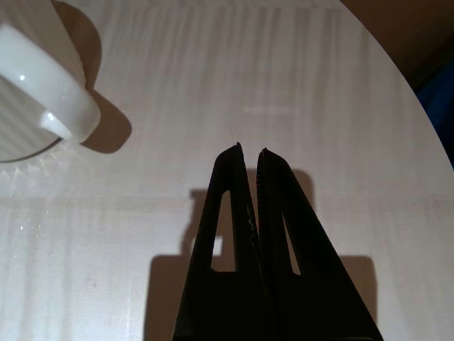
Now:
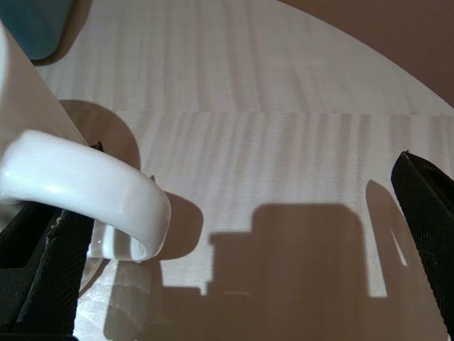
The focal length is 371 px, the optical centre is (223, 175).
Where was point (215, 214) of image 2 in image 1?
[164, 83]
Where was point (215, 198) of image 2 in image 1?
[162, 77]
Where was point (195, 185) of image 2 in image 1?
[148, 63]
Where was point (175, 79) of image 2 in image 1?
out of view
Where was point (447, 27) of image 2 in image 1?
out of view
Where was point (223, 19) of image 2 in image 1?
out of view
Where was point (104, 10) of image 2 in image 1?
out of view
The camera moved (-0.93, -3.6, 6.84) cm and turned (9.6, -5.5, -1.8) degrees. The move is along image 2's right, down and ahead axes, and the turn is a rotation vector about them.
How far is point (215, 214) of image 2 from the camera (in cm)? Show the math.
Match in image 1: (164, 83)
Lens distortion: small
With the camera's turn undone = (164, 83) rotated by (-9.6, 5.5, 1.8) degrees = (203, 146)
Disparity in y = 146 - 214 = -68 px
Pixels from centre = 146 - 175 = -29 px
Depth = (focal length · move down - pixels from centre · move ahead) / disparity = (371 · (-3.6) - (-29) · 6.84) / (-68) = (-1335.6 - (-198.36)) / (-68) = -1137.24 / (-68) = 16.7 cm
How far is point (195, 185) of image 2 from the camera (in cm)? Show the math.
Match in image 1: (148, 63)
Lens distortion: small
With the camera's turn undone = (148, 63) rotated by (-9.6, 5.5, 1.8) degrees = (189, 128)
Disparity in y = 128 - 185 = -57 px
Pixels from centre = 128 - 175 = -47 px
Depth = (focal length · move down - pixels from centre · move ahead) / disparity = (371 · (-3.6) - (-47) · 6.84) / (-57) = (-1335.6 - (-321.48)) / (-57) = -1014.12 / (-57) = 17.8 cm
